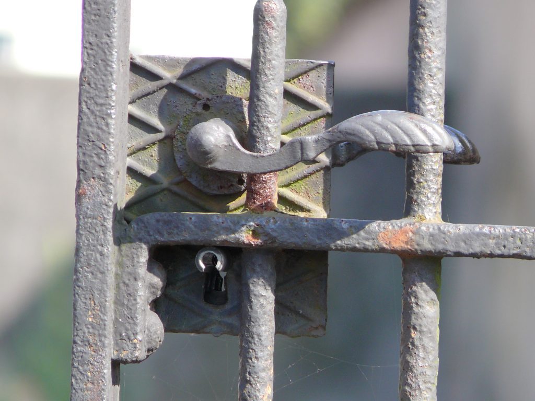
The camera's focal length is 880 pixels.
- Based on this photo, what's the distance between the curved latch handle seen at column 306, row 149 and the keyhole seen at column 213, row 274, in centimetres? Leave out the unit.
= 8.7
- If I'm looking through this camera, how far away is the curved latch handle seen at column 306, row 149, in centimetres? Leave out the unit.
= 37.4
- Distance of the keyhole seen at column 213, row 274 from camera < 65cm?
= yes
